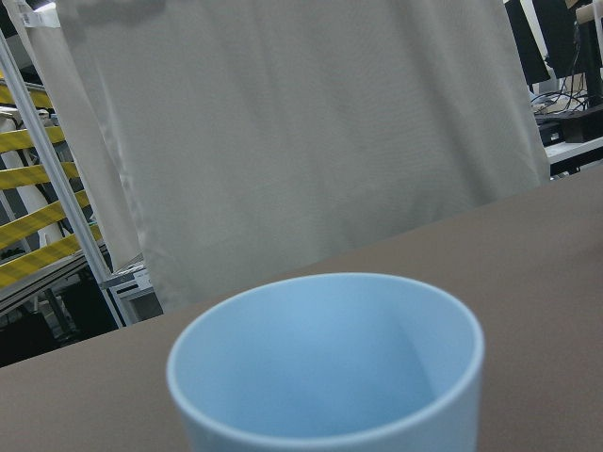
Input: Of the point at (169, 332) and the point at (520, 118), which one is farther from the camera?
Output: The point at (520, 118)
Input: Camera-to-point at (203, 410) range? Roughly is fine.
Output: 14cm
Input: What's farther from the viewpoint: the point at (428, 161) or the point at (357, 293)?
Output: The point at (428, 161)
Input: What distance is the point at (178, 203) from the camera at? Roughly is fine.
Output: 109cm
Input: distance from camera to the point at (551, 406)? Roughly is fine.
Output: 20cm
